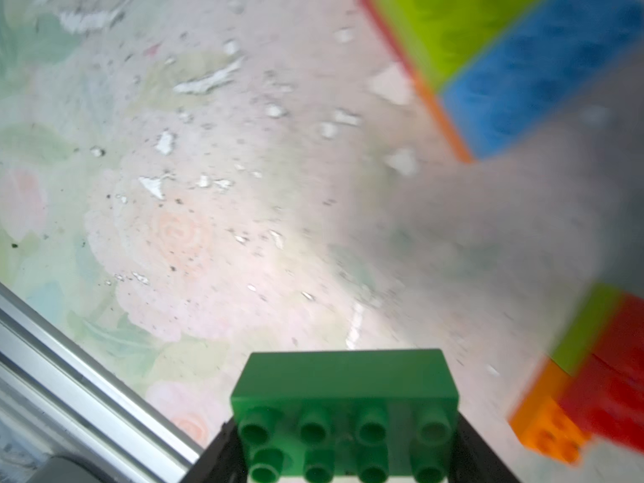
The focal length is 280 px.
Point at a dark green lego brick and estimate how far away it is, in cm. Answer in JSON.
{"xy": [346, 415], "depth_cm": 7.6}
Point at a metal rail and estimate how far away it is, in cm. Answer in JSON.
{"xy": [62, 350], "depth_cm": 19.3}
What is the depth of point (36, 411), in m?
0.206
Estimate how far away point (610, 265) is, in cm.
15.2
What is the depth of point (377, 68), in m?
0.140
